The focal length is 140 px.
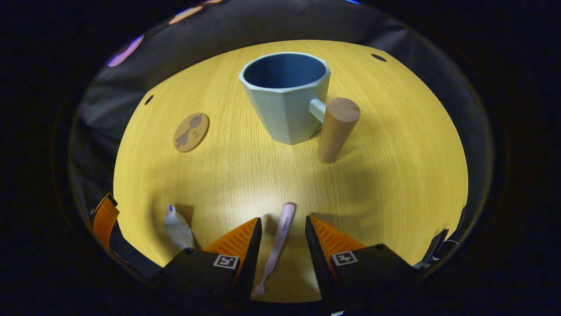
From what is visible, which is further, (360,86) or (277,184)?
(360,86)

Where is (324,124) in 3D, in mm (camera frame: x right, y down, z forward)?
(31, -30, 93)

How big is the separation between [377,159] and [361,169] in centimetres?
3.0

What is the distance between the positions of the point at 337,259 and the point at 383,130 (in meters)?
0.198

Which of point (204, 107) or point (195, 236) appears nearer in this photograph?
point (195, 236)

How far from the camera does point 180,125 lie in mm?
210

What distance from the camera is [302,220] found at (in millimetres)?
148

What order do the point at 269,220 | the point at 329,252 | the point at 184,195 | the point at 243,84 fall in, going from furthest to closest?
the point at 184,195
the point at 269,220
the point at 243,84
the point at 329,252

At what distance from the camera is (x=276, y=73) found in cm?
12.7

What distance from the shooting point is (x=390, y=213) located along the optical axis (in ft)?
0.428

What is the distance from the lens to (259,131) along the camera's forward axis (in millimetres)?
188

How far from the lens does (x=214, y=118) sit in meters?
0.207

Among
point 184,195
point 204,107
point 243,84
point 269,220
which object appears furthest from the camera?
point 204,107

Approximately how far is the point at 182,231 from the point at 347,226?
219 mm

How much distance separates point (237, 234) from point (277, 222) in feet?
0.191

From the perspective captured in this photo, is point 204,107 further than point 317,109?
Yes

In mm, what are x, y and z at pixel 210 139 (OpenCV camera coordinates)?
(-110, -39, 196)

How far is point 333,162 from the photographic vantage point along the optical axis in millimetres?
163

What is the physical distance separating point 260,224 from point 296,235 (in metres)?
0.048

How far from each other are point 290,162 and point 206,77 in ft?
1.054

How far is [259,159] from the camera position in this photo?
0.578ft

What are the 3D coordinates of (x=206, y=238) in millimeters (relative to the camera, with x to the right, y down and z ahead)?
(-107, 123, 152)

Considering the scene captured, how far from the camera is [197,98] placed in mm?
230
